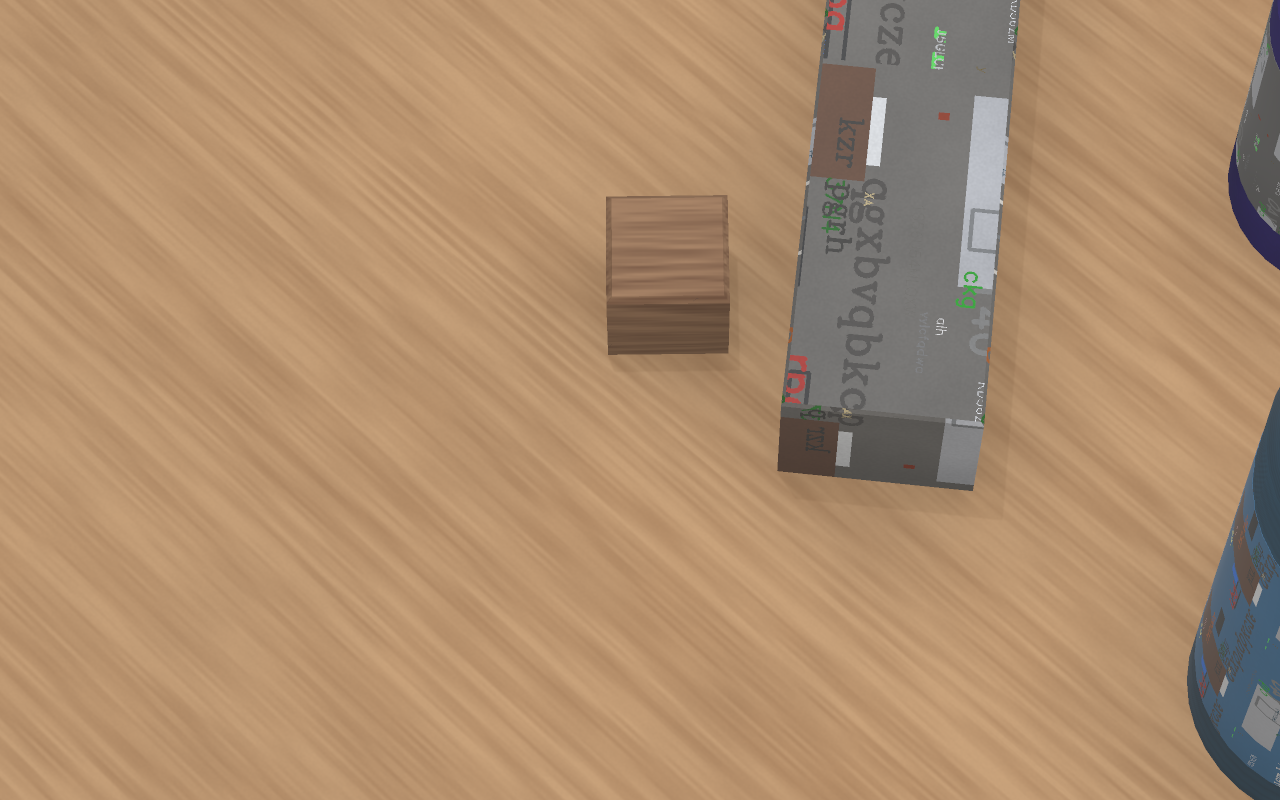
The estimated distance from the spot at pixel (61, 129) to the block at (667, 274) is 16.5 cm.
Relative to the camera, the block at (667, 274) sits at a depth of 87.9 cm.
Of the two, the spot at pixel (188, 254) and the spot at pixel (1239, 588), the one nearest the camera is the spot at pixel (1239, 588).
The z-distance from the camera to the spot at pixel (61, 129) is 93.2 cm.
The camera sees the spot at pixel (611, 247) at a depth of 88.3 cm.
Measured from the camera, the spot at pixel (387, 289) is 91.1 cm away.
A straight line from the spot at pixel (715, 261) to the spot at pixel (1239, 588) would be 16.0 cm long.
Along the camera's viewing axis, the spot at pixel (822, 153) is 88.4 cm out.
